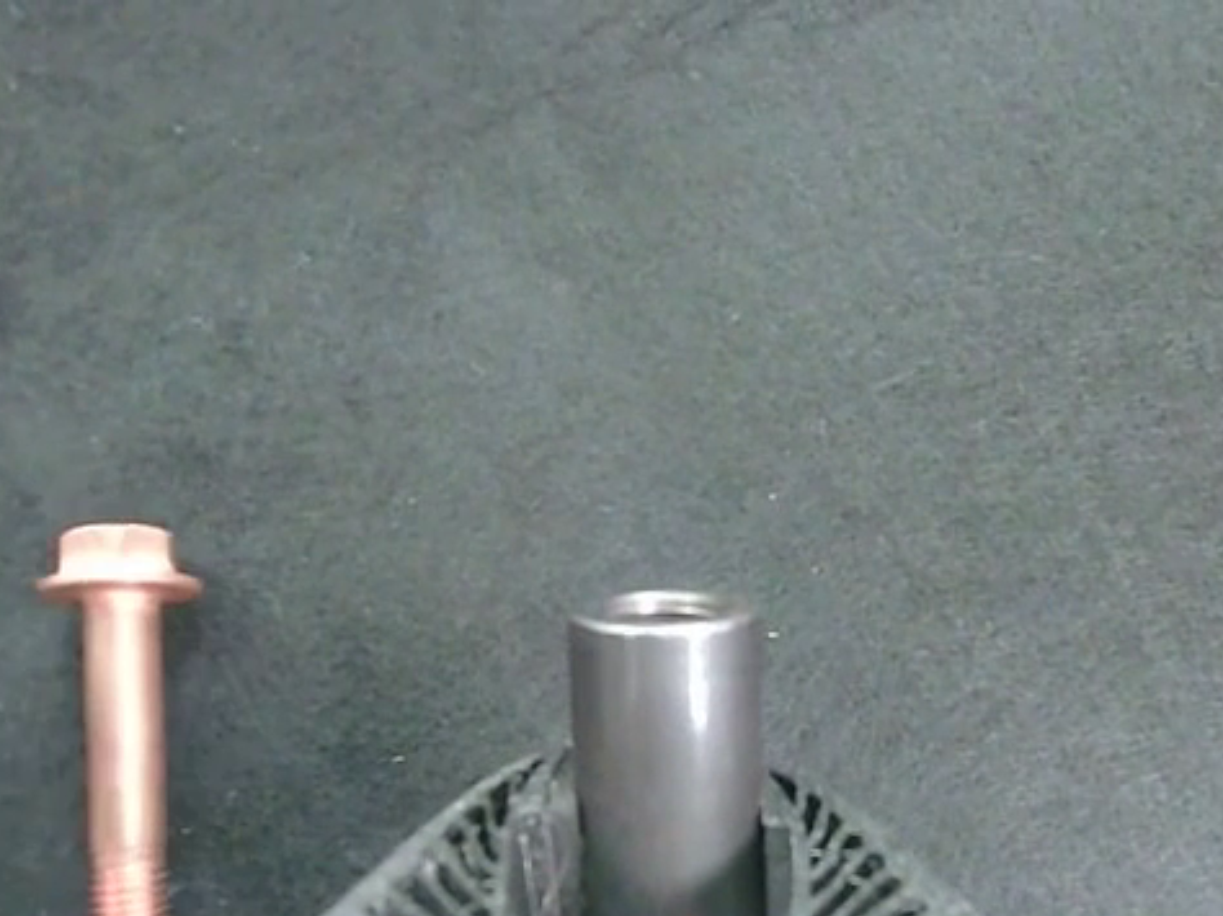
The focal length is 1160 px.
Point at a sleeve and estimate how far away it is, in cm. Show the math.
Pixel: (669, 710)
Edge pixels: (576, 787), (759, 783)
Apparent size = √((759 - 576)² + (787 - 783)²) = 183 px
Real size ≈ 1.9 cm
Distance from the camera = focal length × real size / apparent size = 1160 × 1.9 / 183 = 12.0 cm
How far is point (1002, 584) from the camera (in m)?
0.19
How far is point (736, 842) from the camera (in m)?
0.12
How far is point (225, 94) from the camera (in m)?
0.20
